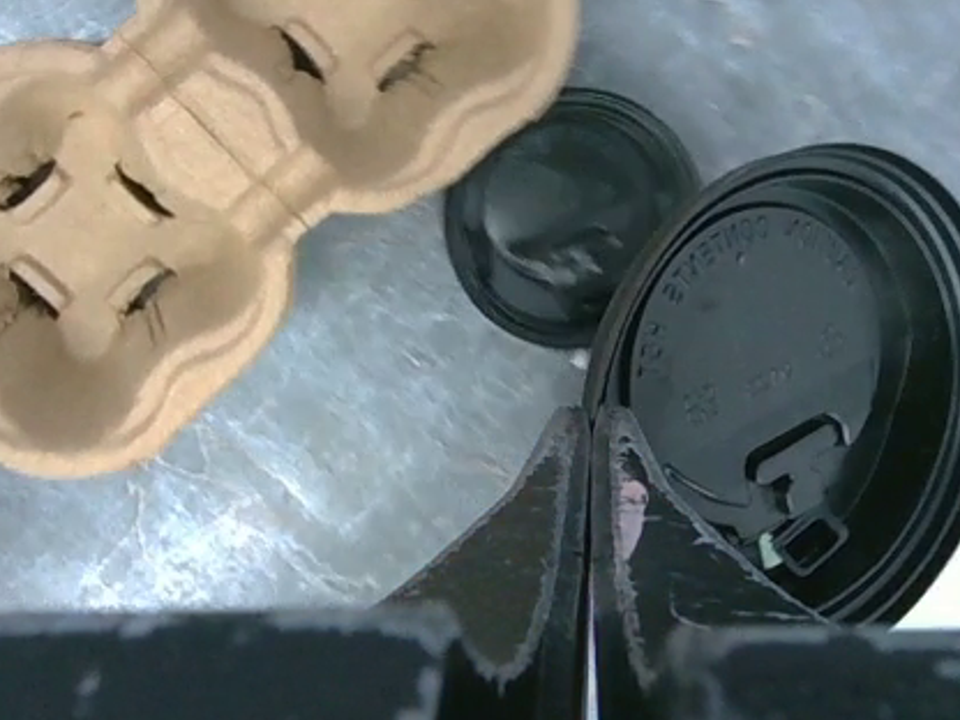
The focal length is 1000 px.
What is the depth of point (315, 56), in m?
0.309
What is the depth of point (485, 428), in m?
0.399
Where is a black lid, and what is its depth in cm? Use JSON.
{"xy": [557, 211], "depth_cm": 35.9}
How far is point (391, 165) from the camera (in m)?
0.294
